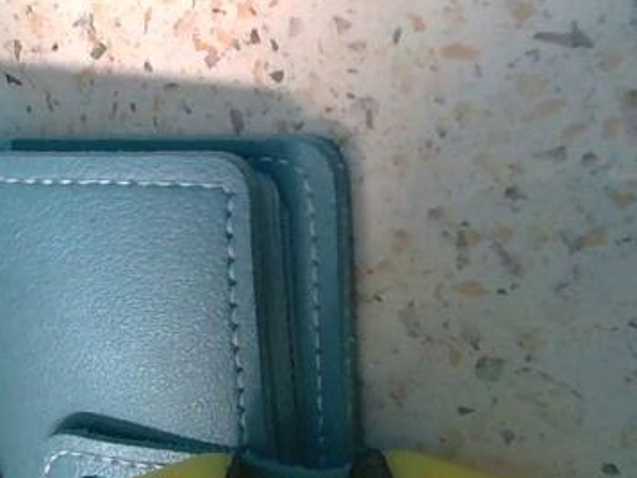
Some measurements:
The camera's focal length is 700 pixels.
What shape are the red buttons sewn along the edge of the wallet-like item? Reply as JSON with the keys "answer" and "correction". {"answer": null, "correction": "There are no red buttons along the edge; it has a line of pale stitching."}
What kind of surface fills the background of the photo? It is a pale, speckled surface that looks like terrazzo, with brown, orange and grey chips.
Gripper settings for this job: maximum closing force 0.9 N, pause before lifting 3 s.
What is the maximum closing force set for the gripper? The maximum closing force is set to 0.9 N.
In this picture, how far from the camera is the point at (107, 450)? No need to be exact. around 0.10 m
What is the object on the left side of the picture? It looks like a leather-like wallet or folding case.
